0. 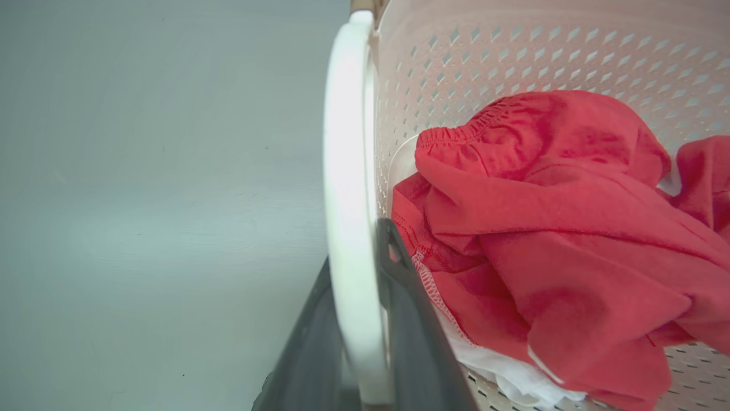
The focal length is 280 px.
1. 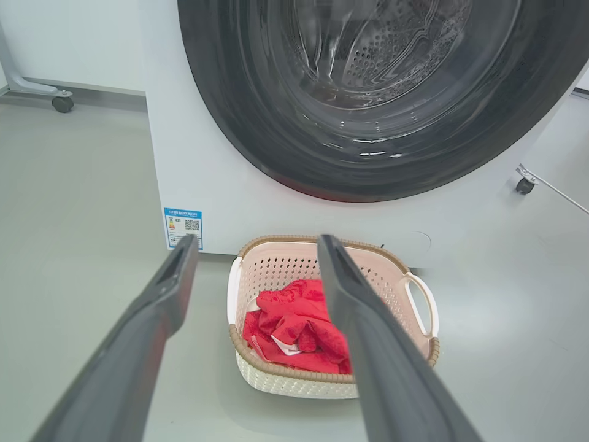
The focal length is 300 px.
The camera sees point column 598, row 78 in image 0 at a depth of 19.1 centimetres.
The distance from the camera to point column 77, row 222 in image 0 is 32.2 centimetres.
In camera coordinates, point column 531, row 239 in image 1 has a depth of 105.8 centimetres.
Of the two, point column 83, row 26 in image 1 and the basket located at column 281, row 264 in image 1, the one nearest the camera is the basket located at column 281, row 264 in image 1.
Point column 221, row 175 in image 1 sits 50.3 centimetres from the camera.
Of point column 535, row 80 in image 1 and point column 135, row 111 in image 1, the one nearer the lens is point column 535, row 80 in image 1.
